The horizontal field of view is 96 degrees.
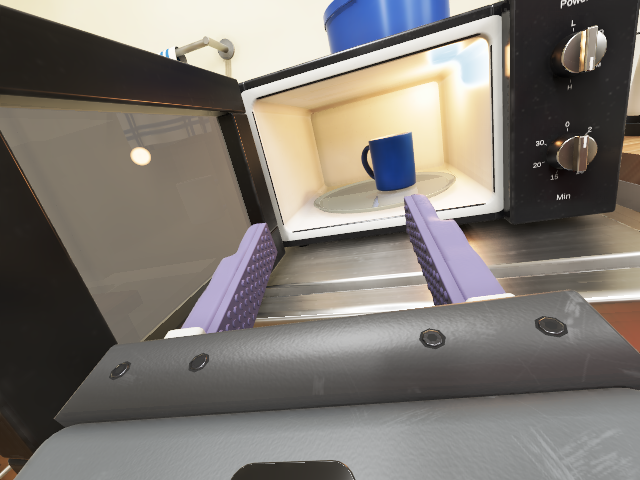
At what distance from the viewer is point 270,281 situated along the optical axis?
1.358 feet

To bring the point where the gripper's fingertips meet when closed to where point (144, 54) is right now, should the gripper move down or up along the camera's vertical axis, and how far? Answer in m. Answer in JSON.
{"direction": "up", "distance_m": 0.139}

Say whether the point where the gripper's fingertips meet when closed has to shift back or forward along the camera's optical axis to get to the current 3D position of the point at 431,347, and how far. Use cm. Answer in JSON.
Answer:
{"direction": "back", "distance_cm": 9.8}

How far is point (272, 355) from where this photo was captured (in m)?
0.06

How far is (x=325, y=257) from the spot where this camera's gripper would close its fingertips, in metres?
0.30

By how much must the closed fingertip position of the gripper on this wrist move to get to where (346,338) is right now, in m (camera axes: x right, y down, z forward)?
(-0.003, 0.028, -0.091)

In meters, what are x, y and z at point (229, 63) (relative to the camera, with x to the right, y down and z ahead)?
(-0.250, -0.489, 0.802)

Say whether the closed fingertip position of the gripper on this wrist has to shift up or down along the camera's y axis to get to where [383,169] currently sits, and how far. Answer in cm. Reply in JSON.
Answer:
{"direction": "up", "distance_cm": 12.1}

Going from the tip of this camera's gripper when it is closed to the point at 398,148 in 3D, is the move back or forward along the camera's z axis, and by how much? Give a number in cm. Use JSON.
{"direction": "forward", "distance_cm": 35.4}

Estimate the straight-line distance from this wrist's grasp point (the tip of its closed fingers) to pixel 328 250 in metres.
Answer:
0.33

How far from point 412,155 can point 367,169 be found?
0.336 ft

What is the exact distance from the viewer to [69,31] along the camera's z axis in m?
0.17

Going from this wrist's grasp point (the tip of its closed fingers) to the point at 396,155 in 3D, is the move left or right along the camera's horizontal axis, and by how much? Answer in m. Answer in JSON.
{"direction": "right", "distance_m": 0.126}

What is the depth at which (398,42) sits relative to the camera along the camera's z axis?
1.162ft

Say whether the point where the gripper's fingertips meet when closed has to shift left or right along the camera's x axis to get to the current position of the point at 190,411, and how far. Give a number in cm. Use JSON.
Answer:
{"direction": "left", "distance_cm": 3.3}

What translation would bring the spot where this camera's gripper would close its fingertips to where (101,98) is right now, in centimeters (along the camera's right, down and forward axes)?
(-15.0, -8.4, 3.5)

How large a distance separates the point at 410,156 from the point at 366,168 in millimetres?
104

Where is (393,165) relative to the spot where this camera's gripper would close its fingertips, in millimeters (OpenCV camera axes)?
(123, -126, 365)

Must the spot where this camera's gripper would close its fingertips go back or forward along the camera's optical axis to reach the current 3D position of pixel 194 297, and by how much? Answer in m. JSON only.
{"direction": "forward", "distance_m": 0.115}

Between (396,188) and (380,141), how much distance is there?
0.09 metres
